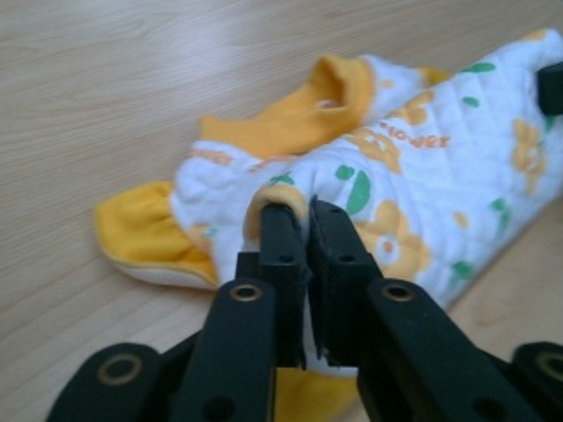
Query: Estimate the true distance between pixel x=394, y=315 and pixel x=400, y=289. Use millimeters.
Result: ~9mm
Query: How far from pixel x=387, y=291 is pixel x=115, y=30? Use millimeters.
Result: ~264mm
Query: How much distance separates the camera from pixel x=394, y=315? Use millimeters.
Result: ~66mm
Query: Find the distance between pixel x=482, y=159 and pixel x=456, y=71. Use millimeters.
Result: ~169mm
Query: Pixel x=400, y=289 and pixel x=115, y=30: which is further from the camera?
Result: Pixel x=115, y=30
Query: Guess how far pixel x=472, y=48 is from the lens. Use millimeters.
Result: ~326mm
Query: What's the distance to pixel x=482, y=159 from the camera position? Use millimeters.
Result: ~166mm
